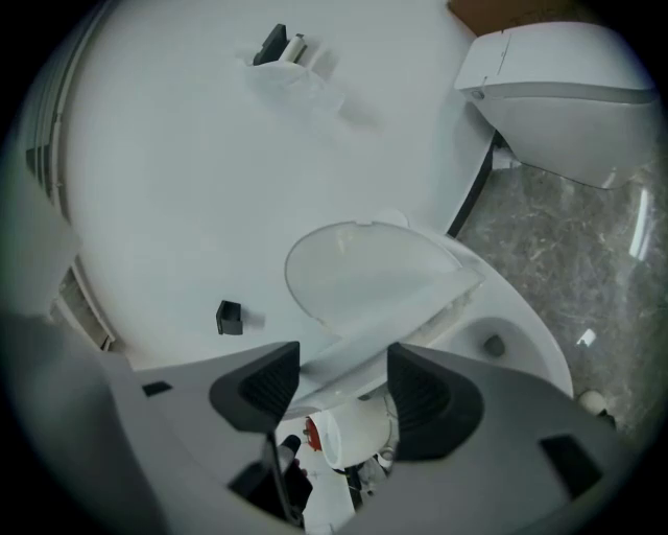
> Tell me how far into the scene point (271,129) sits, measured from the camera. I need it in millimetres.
About 408 mm
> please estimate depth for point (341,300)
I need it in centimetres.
About 39.6 cm
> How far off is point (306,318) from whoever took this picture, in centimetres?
About 90.0 cm
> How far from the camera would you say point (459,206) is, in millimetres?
About 694 mm
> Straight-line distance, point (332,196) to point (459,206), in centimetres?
About 68.8 cm
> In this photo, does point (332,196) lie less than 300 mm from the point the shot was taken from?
No
